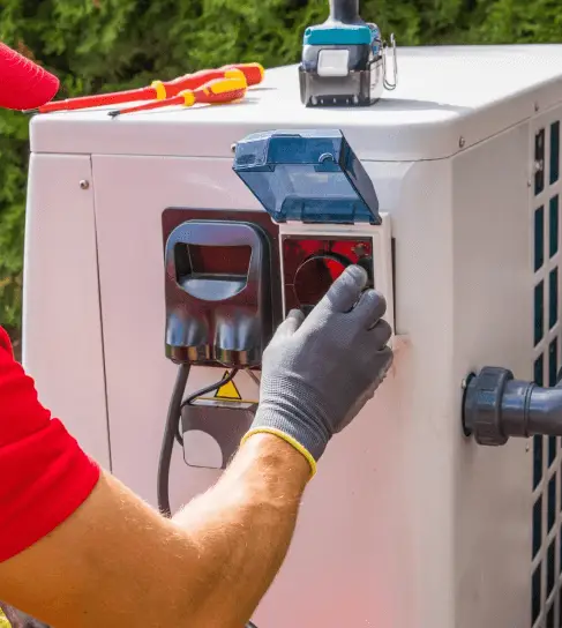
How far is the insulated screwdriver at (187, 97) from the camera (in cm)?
256.2
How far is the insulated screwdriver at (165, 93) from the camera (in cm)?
261.0
